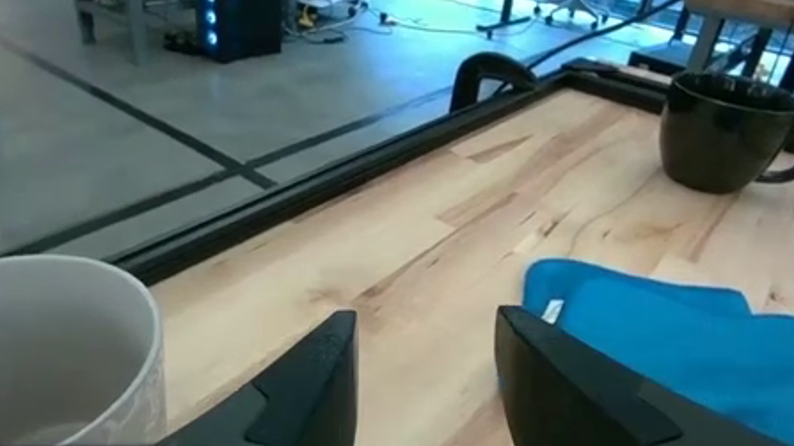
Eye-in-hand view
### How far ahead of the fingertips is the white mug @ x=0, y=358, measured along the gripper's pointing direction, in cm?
approx. 10cm

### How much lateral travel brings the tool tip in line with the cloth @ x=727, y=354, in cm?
right 19cm

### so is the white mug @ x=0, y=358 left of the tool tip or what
yes

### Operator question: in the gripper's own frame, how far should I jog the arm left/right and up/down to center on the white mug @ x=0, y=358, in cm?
left 16cm and down 7cm

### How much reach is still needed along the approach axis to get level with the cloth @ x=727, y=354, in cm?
approx. 19cm

